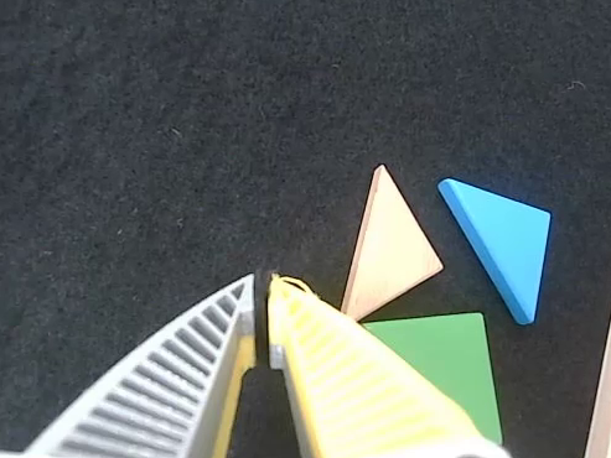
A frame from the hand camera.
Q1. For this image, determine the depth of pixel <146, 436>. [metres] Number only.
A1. 0.084

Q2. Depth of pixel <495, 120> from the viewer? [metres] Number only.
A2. 0.180

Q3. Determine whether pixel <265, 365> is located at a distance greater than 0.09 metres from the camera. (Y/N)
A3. Y

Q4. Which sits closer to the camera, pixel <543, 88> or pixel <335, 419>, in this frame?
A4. pixel <335, 419>

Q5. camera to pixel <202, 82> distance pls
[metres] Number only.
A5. 0.166

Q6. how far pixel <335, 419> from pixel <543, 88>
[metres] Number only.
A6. 0.141

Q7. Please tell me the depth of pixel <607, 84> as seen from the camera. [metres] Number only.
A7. 0.190

